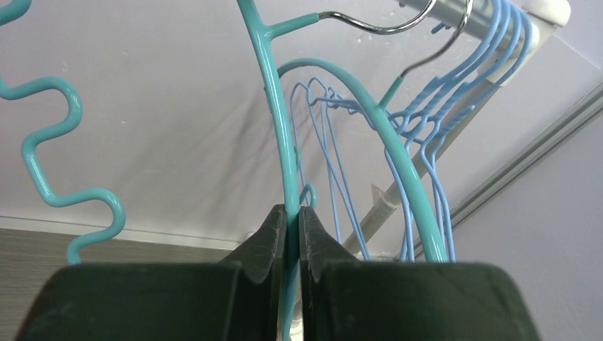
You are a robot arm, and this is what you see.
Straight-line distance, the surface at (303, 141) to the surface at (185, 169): 20 centimeters.
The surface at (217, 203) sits 57 centimeters from the camera.
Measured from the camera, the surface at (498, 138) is 58 centimeters away.
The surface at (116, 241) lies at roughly 54 centimeters from the camera.
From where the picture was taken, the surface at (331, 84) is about 45 centimeters away.
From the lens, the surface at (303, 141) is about 52 centimeters away.
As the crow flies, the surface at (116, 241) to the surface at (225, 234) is 20 centimeters.
